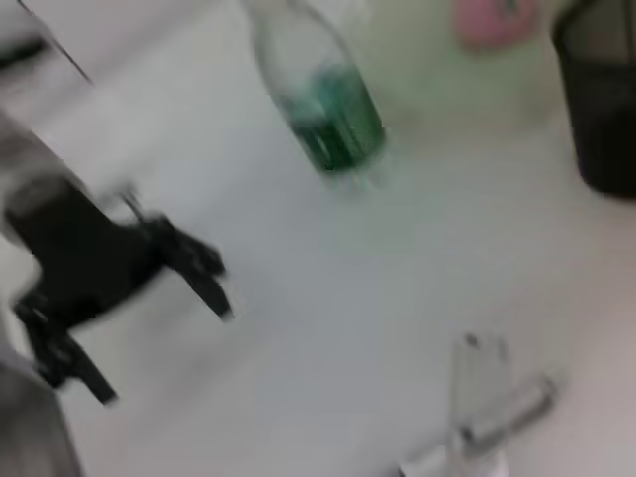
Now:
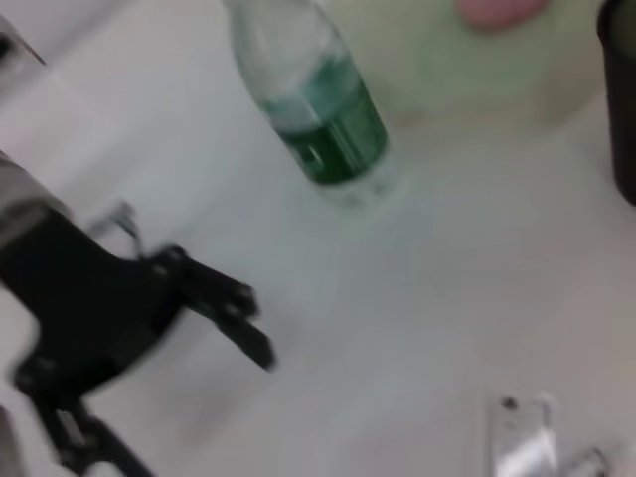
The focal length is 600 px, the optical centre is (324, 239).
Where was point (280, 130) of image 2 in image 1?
[293, 125]
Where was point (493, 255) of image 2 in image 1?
[471, 234]
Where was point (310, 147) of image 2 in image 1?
[318, 138]
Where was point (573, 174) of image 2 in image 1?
[543, 168]
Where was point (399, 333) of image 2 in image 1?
[388, 297]
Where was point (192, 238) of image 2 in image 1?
[214, 224]
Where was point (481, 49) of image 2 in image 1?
[473, 66]
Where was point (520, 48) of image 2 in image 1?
[506, 65]
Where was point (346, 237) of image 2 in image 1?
[347, 221]
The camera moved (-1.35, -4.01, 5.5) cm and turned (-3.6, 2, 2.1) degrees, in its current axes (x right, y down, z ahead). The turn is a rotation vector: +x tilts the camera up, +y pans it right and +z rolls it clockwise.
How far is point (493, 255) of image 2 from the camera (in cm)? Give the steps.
Same point in image 1: (471, 234)
Lens distortion: small
With the camera's turn undone = (471, 234) rotated by (3.6, -2, -2.1) degrees = (448, 191)
Parallax in y = 191 - 255 = -64 px
Pixels from centre = 191 - 239 = -48 px
Depth = (focal length × move down - pixels from centre × move ahead) / parallax = (600 × (-4.01) - (-48) × 5.5) / (-64) = (-2406 - (-264)) / (-64) = -2142 / (-64) = 33.5 cm
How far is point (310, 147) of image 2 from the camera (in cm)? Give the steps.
Same point in image 1: (318, 138)
Lens distortion: small
With the camera's turn undone = (318, 138) rotated by (3.6, -2, -2.1) degrees = (292, 99)
Parallax in y = 99 - 147 = -48 px
Pixels from centre = 99 - 239 = -140 px
Depth = (focal length × move down - pixels from centre × move ahead) / parallax = (600 × (-4.01) - (-140) × 5.5) / (-48) = (-2406 - (-770)) / (-48) = -1636 / (-48) = 34.1 cm
